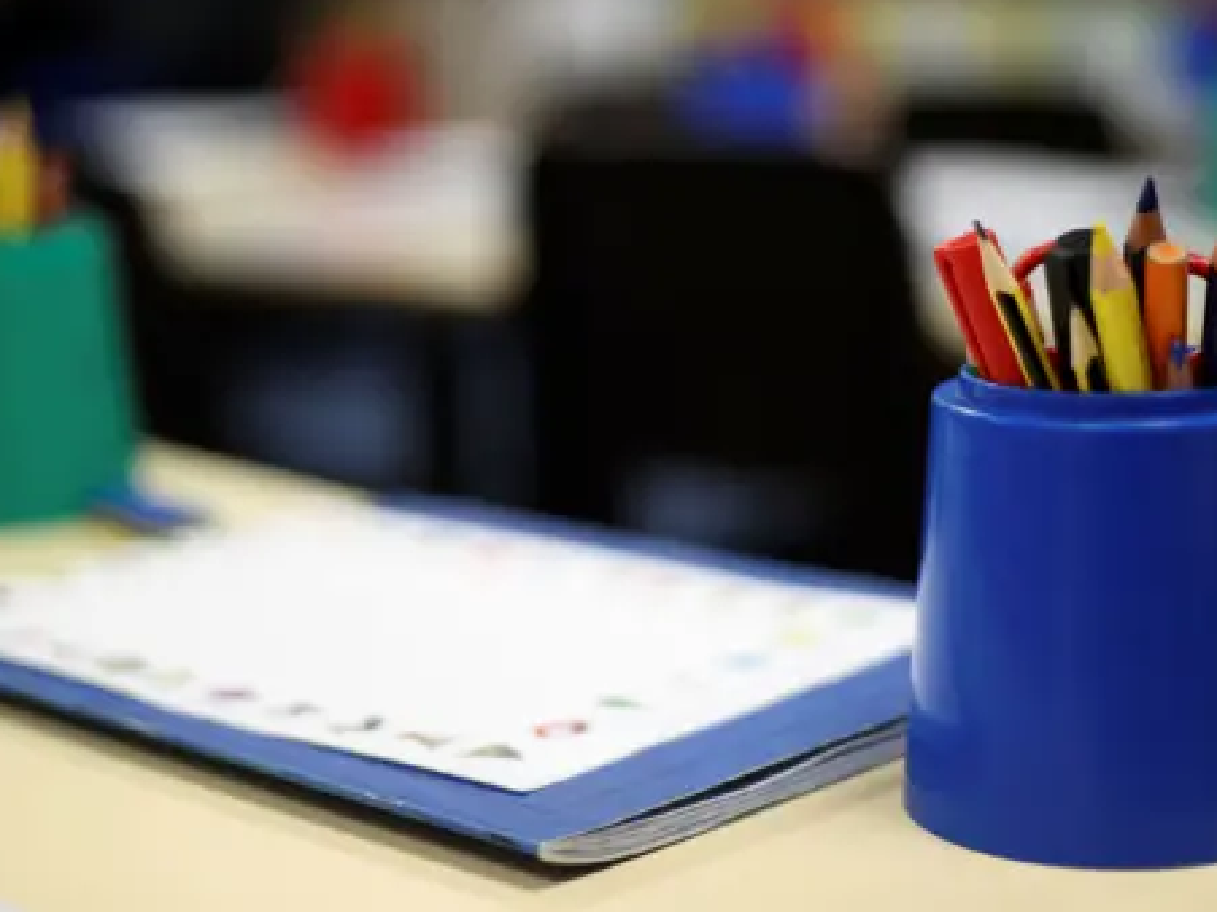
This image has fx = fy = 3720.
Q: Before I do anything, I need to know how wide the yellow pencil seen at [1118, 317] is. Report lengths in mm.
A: Something like 10 mm.
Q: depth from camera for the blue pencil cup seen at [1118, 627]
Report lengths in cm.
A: Roughly 86.7 cm from the viewpoint.
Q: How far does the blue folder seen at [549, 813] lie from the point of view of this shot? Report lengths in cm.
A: About 88.9 cm.
